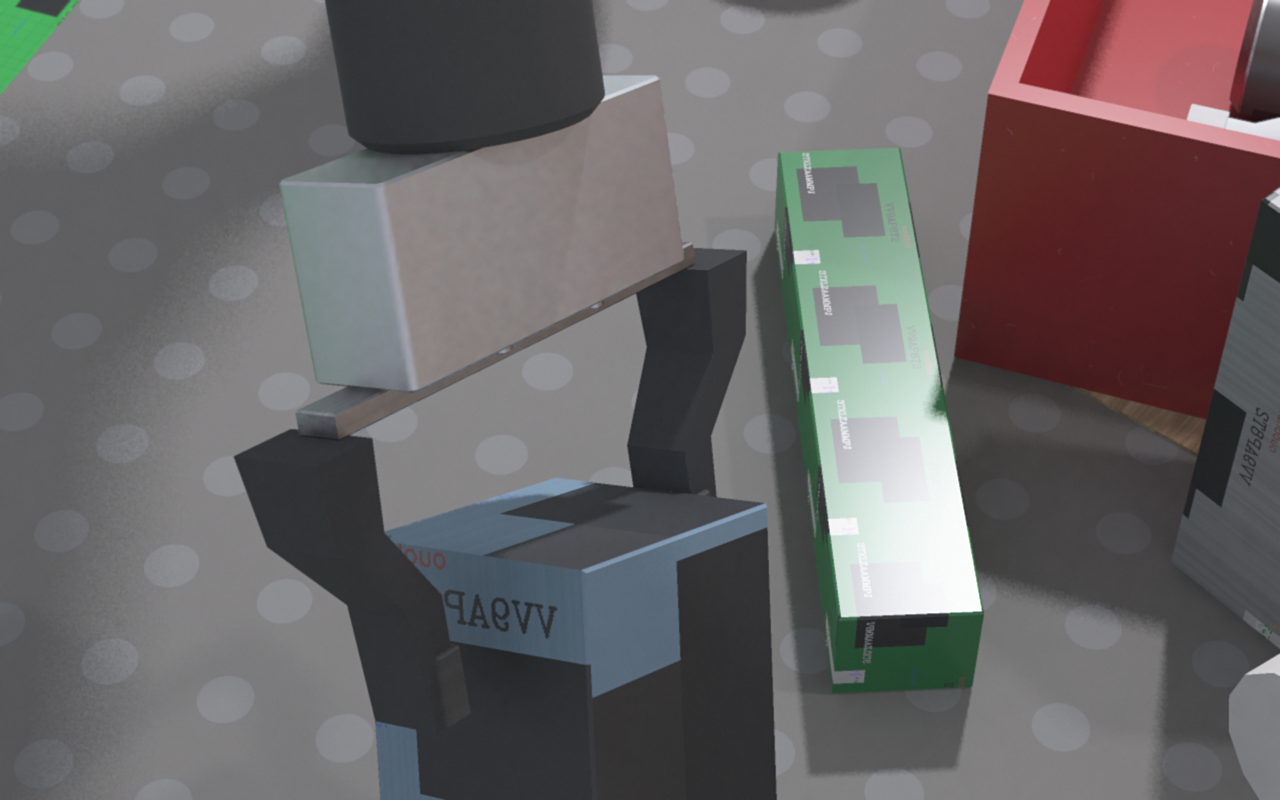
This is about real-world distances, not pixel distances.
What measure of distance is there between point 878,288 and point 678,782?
0.936 feet

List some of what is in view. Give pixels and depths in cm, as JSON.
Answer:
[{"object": "box", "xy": [874, 427], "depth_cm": 78.0}]

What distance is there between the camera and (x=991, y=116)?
0.768m

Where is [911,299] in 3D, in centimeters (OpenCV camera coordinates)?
(9.0, -3.3, 81.8)

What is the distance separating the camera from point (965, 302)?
2.723 feet

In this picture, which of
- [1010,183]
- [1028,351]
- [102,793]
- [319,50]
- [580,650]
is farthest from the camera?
[319,50]

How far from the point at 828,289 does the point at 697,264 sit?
0.700 ft

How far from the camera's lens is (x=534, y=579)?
55.0cm

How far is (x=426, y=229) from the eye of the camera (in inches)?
20.40

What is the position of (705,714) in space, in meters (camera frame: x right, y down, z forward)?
(0.016, 0.074, 0.582)

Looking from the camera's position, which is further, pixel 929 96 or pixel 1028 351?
pixel 929 96

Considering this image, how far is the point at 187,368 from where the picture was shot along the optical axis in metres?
0.852

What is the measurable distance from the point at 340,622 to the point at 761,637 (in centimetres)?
21.8

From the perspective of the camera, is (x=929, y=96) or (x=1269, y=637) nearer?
(x=1269, y=637)

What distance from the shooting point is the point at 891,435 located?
2.551 feet

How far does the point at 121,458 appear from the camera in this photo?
0.824 metres

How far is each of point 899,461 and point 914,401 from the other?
1.03 inches

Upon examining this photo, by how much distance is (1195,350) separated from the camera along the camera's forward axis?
2.656ft
